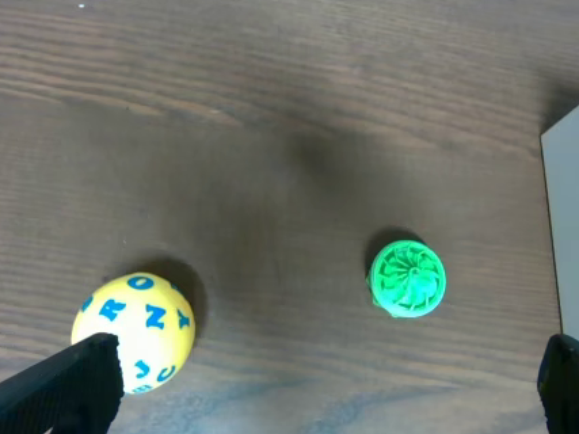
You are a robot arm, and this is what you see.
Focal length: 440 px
**Question:** Which is horizontally closer to the right edge of the image, the lettered ball at pixel (136,309) or the green round toy at pixel (407,270)?
**Answer:** The green round toy

**Question:** If I poke the left side of the lettered ball at pixel (136,309), as seen in the image, does it move closer to the green round toy at pixel (407,270)?
**Answer:** Yes

